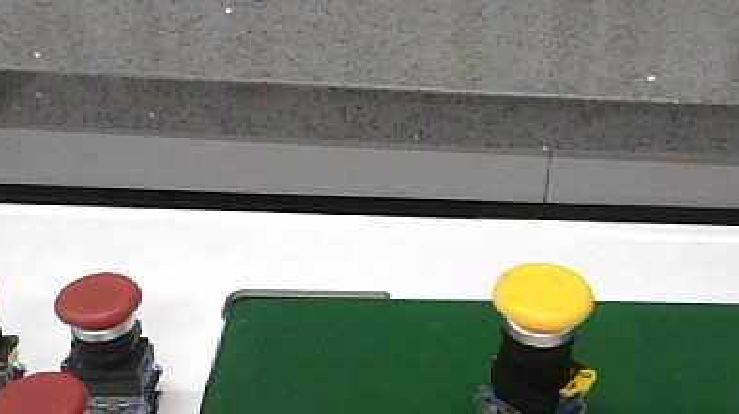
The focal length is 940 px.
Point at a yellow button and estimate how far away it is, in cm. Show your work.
Pixel: (544, 298)
Edges: (494, 298), (594, 298)
Apparent size = 594 - 494 = 100 px
Physical size ~ 3.7 cm
Distance = focal length * physical size / apparent size = 940 * 3.7 / 100 = 34.8 cm
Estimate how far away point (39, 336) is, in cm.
52.6
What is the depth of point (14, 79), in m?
0.577
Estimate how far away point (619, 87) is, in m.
0.608
